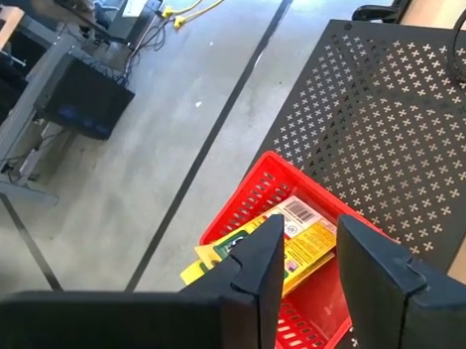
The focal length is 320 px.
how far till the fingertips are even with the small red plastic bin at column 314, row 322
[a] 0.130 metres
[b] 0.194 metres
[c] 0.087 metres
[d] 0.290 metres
a
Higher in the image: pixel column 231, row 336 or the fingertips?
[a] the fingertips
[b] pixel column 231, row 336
a
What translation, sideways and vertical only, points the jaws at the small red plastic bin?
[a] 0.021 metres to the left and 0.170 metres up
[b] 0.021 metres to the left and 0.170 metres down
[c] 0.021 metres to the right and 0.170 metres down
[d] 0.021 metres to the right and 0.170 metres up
c
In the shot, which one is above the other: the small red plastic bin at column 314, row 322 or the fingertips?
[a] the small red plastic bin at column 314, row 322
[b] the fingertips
b
